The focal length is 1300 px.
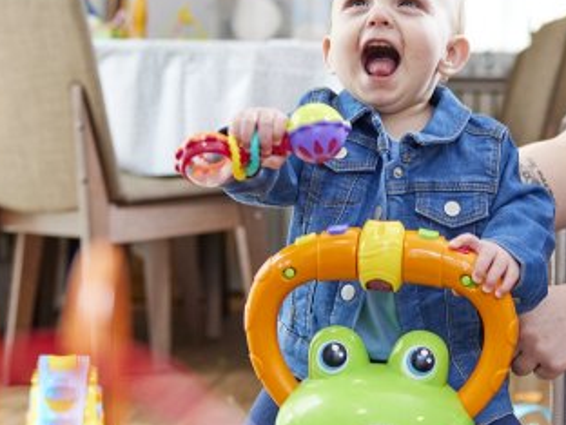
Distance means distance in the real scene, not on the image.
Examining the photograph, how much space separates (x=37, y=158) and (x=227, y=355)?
2.37 feet

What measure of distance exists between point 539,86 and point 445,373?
7.64ft

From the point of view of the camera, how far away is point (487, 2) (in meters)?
7.70

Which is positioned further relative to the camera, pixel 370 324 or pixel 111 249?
pixel 111 249

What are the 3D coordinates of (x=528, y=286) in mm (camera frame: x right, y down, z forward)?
(183, 55, 956)

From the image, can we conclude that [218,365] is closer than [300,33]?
Yes

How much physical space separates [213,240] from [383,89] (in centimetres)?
218

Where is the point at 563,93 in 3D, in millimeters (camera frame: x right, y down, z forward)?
(738, -313, 3363)

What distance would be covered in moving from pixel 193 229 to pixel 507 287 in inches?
63.5

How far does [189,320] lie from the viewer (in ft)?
10.7

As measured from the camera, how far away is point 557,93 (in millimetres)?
3288

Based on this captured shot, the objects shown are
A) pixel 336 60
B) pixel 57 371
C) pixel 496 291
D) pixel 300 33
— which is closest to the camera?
pixel 496 291

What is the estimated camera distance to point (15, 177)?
7.88 feet

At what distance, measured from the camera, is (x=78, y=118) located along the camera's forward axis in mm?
2285

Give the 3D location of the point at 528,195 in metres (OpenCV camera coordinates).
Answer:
(0.20, -0.01, 1.05)

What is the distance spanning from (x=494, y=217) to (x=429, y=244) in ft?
0.51

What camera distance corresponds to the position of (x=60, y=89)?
2312 mm

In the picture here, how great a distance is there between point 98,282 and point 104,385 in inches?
7.2

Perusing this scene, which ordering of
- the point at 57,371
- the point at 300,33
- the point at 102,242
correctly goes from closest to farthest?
1. the point at 57,371
2. the point at 102,242
3. the point at 300,33

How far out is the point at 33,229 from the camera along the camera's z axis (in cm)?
247

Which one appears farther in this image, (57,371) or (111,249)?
(111,249)

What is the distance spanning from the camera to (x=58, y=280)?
10.2 ft

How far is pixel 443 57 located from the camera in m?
1.09
